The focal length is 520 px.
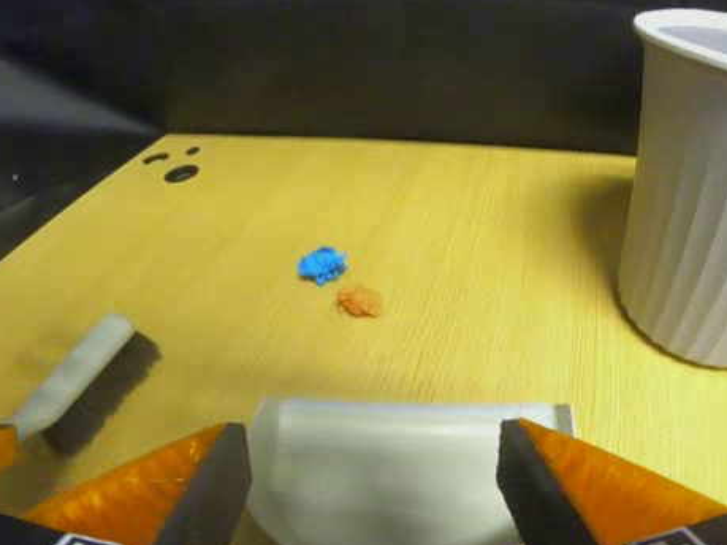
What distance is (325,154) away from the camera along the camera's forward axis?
653mm

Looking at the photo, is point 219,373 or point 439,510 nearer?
point 439,510

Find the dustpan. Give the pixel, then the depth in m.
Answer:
(392,493), 0.282 m

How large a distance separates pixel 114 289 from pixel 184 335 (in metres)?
0.117

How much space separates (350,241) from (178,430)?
0.261m

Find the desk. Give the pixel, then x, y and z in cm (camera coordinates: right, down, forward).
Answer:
(494, 263), at (11.9, -0.7, 44.8)

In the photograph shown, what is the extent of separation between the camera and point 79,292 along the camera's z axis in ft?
1.507

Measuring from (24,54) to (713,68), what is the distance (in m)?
0.885

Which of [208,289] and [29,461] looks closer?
[29,461]

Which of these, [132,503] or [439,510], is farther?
[439,510]

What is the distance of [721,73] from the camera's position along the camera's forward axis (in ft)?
0.641

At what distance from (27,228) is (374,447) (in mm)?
784

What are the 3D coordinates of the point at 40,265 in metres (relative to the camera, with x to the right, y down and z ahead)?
(-0.370, 0.002, 0.499)

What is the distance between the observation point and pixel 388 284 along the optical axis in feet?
1.444

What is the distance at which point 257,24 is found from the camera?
0.546m

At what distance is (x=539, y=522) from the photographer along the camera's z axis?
10.7 cm

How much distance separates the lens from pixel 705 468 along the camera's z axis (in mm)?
253

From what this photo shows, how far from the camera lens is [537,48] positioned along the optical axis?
19.37 inches

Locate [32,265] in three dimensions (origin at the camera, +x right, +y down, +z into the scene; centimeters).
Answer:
(-38.4, 0.3, 50.0)
